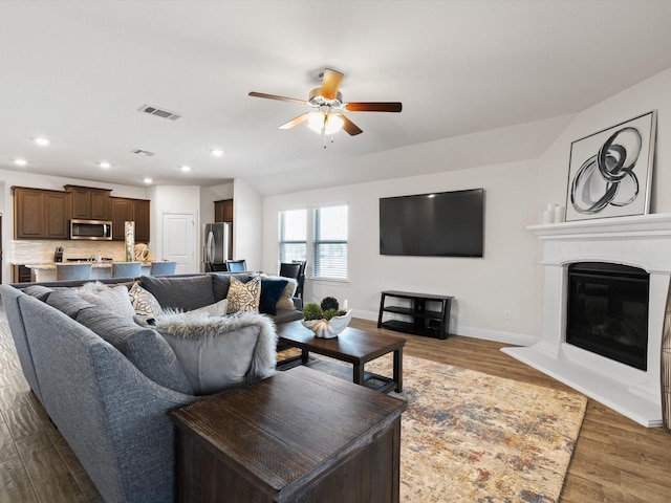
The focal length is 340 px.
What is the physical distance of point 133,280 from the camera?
357 centimetres

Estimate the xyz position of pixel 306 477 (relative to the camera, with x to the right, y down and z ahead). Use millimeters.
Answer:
(-77, 606, 916)

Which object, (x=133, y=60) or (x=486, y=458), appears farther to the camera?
(x=133, y=60)

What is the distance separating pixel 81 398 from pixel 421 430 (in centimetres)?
193

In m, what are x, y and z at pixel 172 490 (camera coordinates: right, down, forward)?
(-0.64, 0.94, 1.33)

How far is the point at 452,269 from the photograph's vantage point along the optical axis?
4.95 m

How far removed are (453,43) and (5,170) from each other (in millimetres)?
8321

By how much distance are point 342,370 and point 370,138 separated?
2922mm

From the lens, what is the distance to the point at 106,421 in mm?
1176

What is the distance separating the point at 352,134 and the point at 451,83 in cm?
96

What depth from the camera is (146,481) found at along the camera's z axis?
127cm

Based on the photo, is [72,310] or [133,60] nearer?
[72,310]

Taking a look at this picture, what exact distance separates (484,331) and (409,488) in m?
3.34

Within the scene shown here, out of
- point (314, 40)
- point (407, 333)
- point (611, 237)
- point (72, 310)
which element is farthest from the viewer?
point (407, 333)

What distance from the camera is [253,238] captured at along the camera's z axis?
746 centimetres

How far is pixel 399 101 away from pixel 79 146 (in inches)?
183

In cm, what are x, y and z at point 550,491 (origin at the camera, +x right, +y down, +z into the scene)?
(108, 121, 172)

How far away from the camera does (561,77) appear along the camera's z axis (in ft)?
9.29

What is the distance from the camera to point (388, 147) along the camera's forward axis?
4.84 m

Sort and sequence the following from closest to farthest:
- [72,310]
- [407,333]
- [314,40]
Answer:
[72,310] → [314,40] → [407,333]

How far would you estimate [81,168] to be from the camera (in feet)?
21.0

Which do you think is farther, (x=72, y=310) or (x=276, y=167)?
(x=276, y=167)

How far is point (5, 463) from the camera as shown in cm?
189
